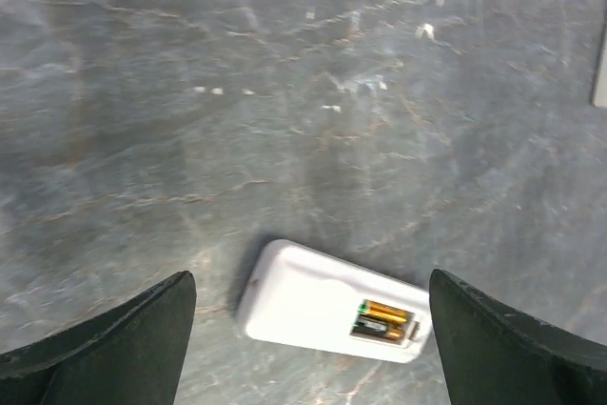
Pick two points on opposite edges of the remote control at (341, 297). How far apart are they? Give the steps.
Physical span ≈ 4.6 cm
Endpoints: (323, 350), (353, 265)
Apparent span = √((353 − 323)² + (350 − 265)²) = 90 px
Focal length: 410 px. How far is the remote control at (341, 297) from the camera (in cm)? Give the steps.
Depth = focal length × physical span / apparent span = 410 × 4.6 / 90 = 21.0 cm
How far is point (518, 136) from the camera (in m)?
0.289
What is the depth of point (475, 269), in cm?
30.4
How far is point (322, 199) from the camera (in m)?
0.212
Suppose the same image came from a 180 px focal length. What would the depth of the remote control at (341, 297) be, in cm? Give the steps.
Depth = focal length × physical span / apparent span = 180 × 4.6 / 90 = 9.2 cm
